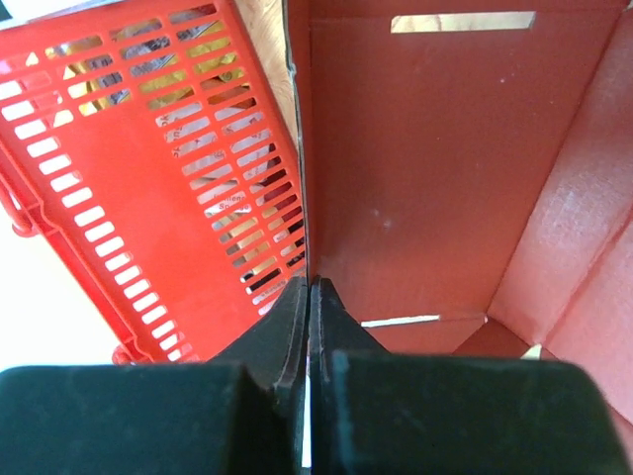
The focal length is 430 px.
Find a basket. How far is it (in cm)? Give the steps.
Pixel: (140, 168)
Opposite edges: (14, 223), (256, 59)
Size in pixels = sqrt((256 - 14)**2 + (223 - 59)**2) = 292 px
Physical size ~ 24.7 cm
Depth = focal length * physical size / size in pixels = 430 * 24.7 / 292 = 36.4 cm
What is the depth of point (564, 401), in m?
0.032
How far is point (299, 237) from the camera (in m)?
0.453
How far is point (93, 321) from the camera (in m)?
0.685
